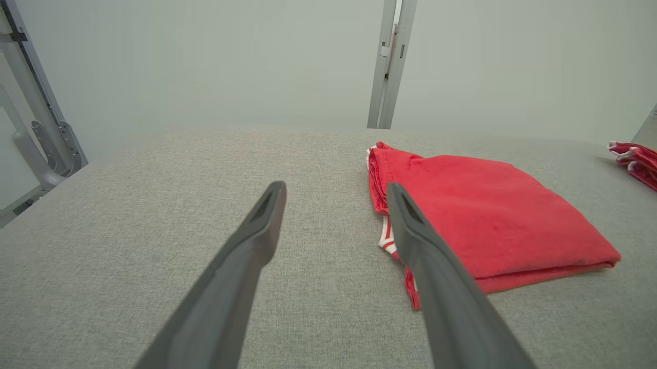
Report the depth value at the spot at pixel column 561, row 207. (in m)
Around 0.250 m.

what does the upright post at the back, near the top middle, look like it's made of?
It looks like it's made of metal.

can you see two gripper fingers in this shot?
Yes, two gripper fingers are visible.

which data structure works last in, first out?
a stack

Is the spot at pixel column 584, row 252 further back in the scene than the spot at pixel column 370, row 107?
No.

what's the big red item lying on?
The red cloth is lying on the grey speckled surface.

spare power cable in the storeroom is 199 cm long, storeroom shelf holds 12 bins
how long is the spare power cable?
The spare power cable is 199 cm long.

